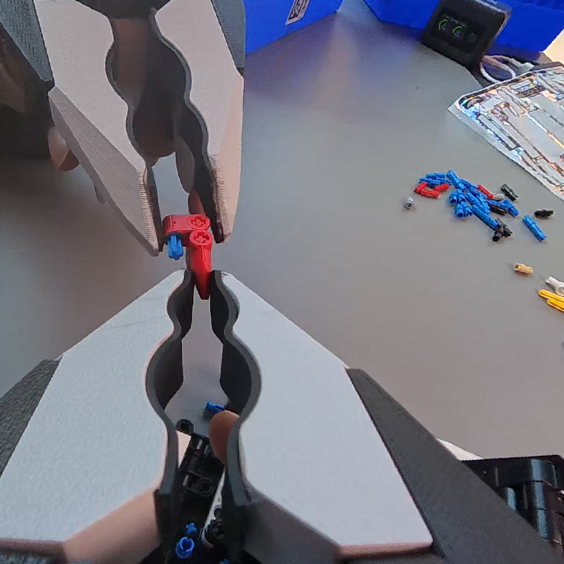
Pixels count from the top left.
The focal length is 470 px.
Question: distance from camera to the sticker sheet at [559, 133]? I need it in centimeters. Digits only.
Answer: 53.3

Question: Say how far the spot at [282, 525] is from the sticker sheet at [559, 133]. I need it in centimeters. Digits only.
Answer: 56.4

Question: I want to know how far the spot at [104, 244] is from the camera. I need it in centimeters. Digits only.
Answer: 26.0

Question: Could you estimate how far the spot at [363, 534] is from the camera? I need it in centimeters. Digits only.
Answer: 6.5

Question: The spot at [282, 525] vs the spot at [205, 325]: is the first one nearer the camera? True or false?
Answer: True

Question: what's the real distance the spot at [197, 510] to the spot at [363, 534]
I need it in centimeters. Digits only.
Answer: 12.8

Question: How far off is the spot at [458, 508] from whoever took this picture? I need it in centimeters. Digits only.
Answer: 7.1

